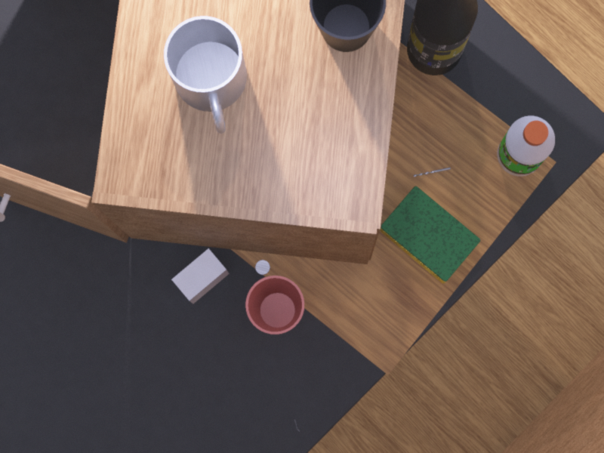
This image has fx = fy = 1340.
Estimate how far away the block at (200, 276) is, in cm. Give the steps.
Real size ~ 6.1 cm
Edges: (182, 292), (218, 261)
Size in pixels = sqrt((218 - 182)**2 + (292 - 261)**2) = 48 px
Distance from the camera = focal length * real size / size in pixels = 1340 * 6.1 / 48 = 170.3 cm
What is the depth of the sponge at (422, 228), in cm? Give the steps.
Real size ~ 11.3 cm
Edges: (396, 206), (462, 262)
Size in pixels = sqrt((462 - 396)**2 + (262 - 206)**2) = 87 px
Distance from the camera = focal length * real size / size in pixels = 1340 * 11.3 / 87 = 174.0 cm
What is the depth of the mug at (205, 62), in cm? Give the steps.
Real size ~ 10.7 cm
Edges: (171, 31), (240, 94)
Size in pixels = sqrt((240 - 171)**2 + (94 - 31)**2) = 93 px
Distance from the camera = focal length * real size / size in pixels = 1340 * 10.7 / 93 = 154.2 cm
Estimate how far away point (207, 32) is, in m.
1.474
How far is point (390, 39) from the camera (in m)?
1.514
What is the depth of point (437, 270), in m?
1.752
